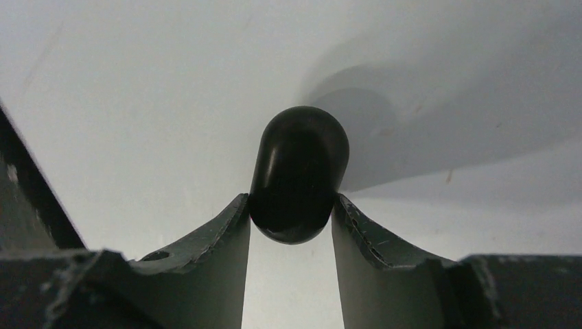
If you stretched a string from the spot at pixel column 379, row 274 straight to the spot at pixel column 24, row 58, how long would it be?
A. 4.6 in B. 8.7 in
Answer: B
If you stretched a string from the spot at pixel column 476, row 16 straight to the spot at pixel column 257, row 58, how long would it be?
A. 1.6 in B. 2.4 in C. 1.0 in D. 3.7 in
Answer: D
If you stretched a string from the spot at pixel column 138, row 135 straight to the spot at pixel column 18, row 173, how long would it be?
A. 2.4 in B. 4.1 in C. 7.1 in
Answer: B
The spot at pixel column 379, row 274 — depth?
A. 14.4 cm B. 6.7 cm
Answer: B
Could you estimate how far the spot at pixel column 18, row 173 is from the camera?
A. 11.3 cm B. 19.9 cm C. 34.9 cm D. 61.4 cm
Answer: B
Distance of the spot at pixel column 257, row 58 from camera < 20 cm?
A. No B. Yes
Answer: B
